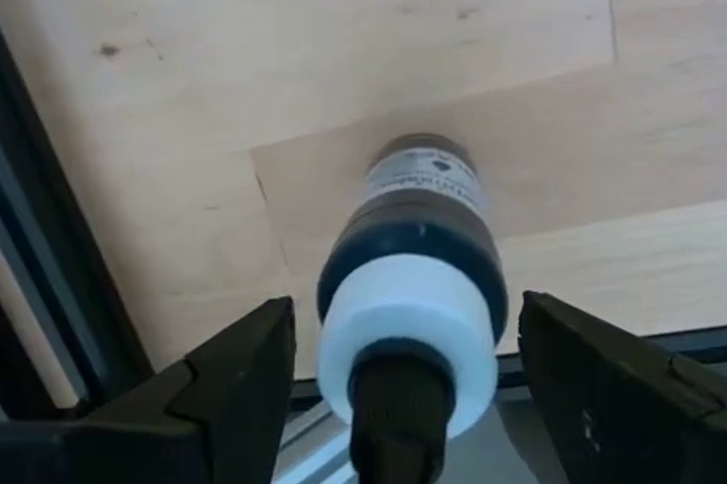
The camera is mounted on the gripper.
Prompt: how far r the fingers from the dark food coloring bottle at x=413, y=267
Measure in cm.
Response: 2.3 centimeters

